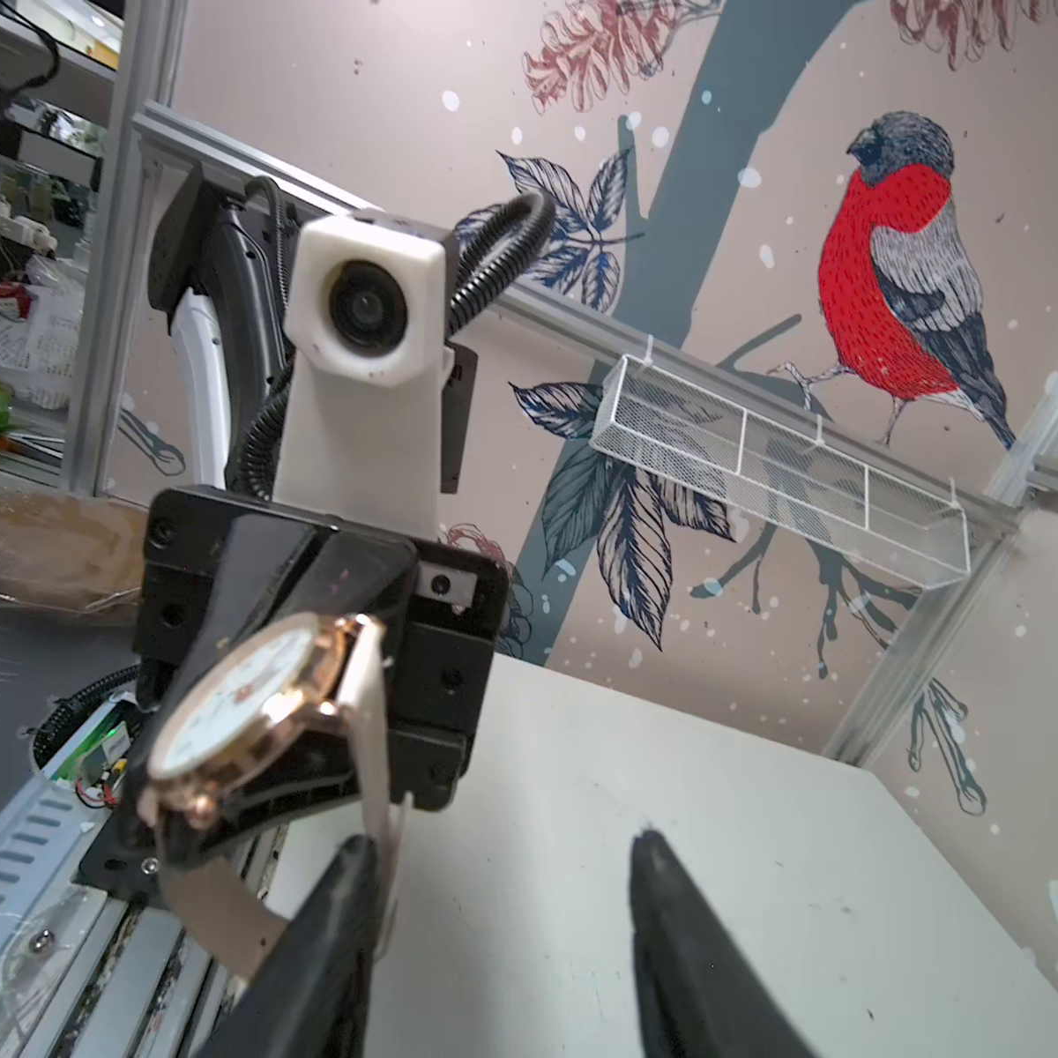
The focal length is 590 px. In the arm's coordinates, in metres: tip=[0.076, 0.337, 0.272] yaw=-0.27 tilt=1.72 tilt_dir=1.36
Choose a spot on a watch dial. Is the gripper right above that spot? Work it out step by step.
Watch dial: pixel (194, 733)
Spot straight below the gripper: below the image
Offset right in the image ~ -0.051 m
Offset up in the image ~ -0.002 m
Image right, in the arm's axes = (cos(yaw), sin(yaw)) = (cos(-0.27), sin(-0.27)) = (0.964, -0.267)
Image up, in the arm's axes = (-sin(yaw), cos(yaw)) = (0.267, 0.964)
Move = offset right * image right + offset up * image up = -0.051 * (0.964, -0.267) + (-0.002) * (0.267, 0.964) = (-0.050, 0.012) m
Target = tip + move = (0.076, 0.337) + (-0.050, 0.012) = (0.026, 0.349) m
Length of the move = sqrt((-0.050)**2 + 0.012**2) = 0.051 m
Lined up (within 0.02 m)? 0.051 >= 0.02, so no
